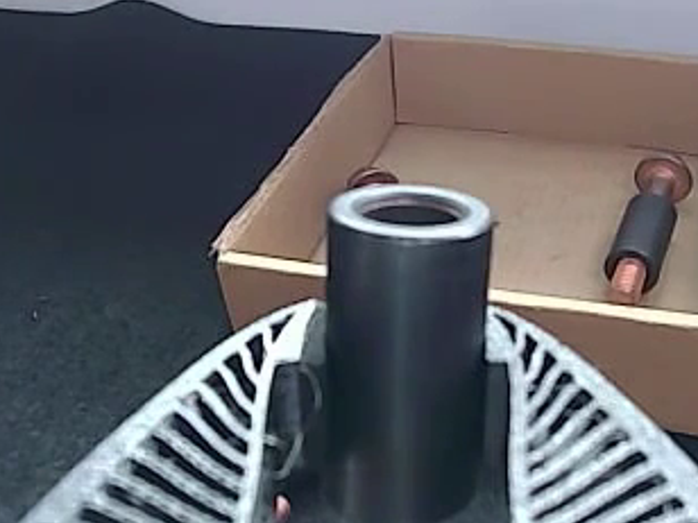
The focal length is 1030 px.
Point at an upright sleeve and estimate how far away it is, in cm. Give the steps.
Pixel: (409, 386)
Edge pixels: (327, 354), (483, 357)
Apparent size = √((483 - 327)² + (357 - 354)²) = 156 px
True size ≈ 1.8 cm
Distance from the camera = focal length × true size / apparent size = 1030 × 1.8 / 156 = 11.9 cm
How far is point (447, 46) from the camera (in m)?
0.419
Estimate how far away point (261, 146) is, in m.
0.458
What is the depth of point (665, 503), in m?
0.097
